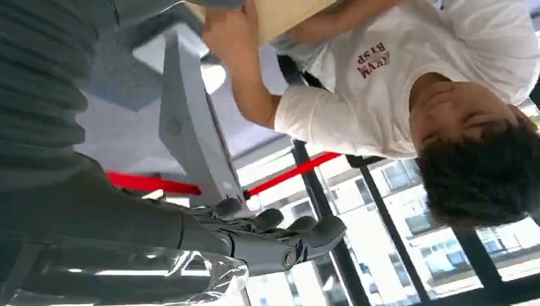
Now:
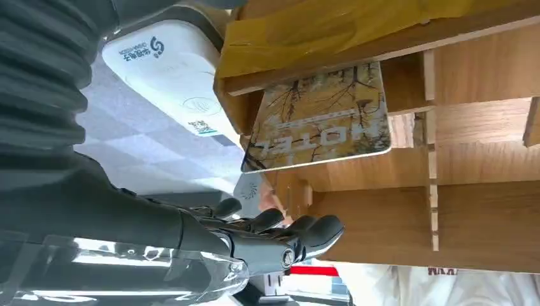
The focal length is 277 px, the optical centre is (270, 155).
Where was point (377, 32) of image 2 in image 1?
out of view
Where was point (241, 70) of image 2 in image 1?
out of view
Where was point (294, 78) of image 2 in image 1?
out of view
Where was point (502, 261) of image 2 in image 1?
out of view
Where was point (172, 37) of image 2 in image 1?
out of view
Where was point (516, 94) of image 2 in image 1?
out of view
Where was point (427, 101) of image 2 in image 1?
out of view
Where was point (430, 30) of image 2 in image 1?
out of view
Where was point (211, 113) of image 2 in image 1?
out of view
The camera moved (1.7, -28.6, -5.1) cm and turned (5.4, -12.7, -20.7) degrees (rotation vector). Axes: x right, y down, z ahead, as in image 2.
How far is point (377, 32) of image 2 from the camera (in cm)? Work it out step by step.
In image 1: out of view, so can't triangulate
Depth ≈ 11.8 cm
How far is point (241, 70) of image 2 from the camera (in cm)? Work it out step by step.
In image 1: out of view, so can't triangulate
Depth ≈ 14.6 cm
